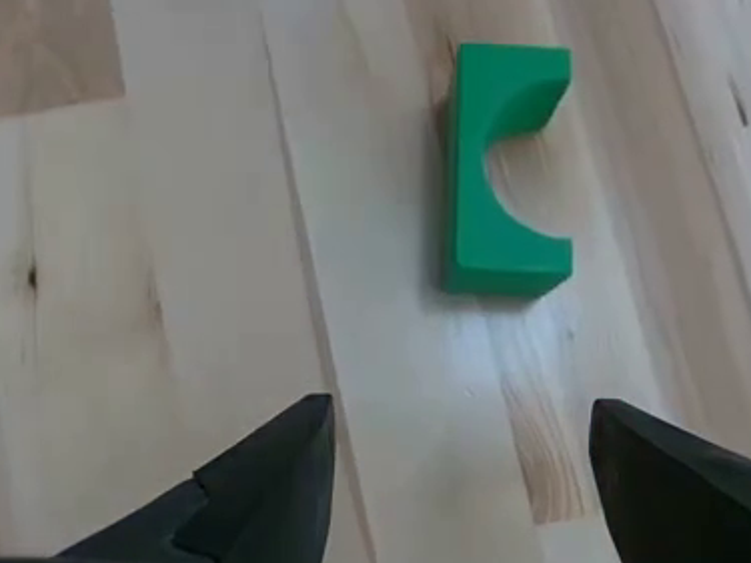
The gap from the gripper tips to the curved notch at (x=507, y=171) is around 10.3 centimetres.
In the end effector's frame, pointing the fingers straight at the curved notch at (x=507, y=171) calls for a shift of 1.8 centimetres right and 2.7 centimetres up.
